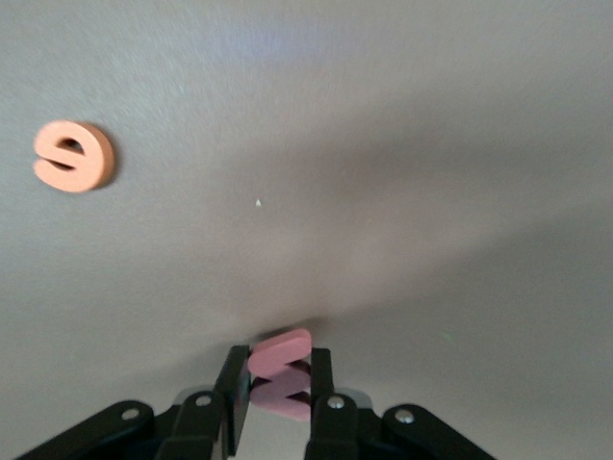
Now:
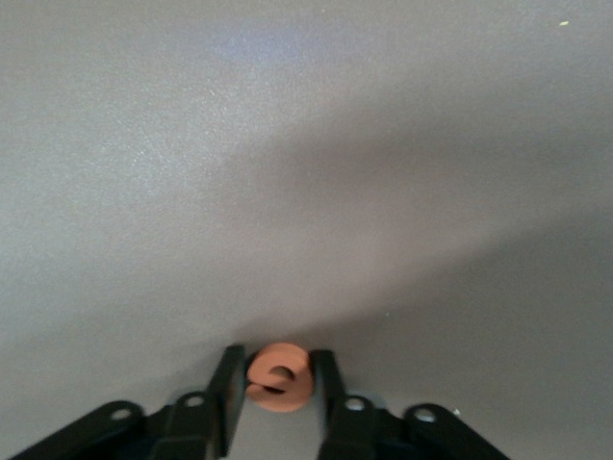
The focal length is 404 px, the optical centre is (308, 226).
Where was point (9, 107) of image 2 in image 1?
out of view
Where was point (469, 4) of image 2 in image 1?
out of view
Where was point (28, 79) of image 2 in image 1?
out of view
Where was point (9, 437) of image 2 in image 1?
out of view
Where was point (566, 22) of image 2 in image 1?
out of view
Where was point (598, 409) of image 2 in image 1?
[397, 201]
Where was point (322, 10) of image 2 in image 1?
out of view
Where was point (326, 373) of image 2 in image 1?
on the gripper
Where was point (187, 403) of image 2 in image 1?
on the gripper
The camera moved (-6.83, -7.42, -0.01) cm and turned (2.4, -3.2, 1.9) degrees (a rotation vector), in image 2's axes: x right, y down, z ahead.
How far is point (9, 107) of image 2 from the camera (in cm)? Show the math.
Match in image 1: out of view, so can't triangulate
Estimated depth ≈ 14.5 cm
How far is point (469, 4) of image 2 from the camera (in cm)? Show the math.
Match in image 1: out of view, so can't triangulate
Estimated depth ≈ 12.7 cm
